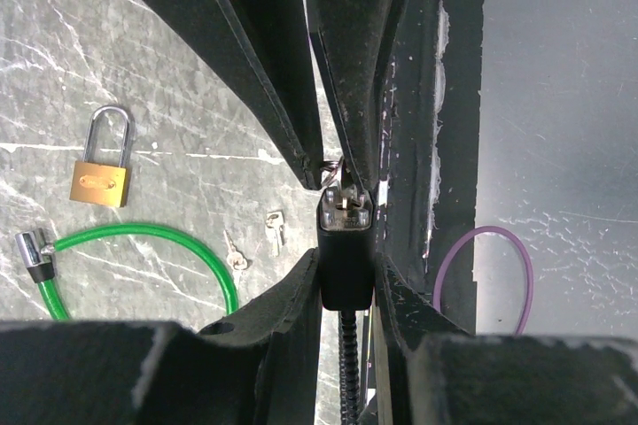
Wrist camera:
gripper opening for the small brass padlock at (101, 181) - 5 cm.
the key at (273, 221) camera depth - 45 cm.
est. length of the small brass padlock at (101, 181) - 12 cm.
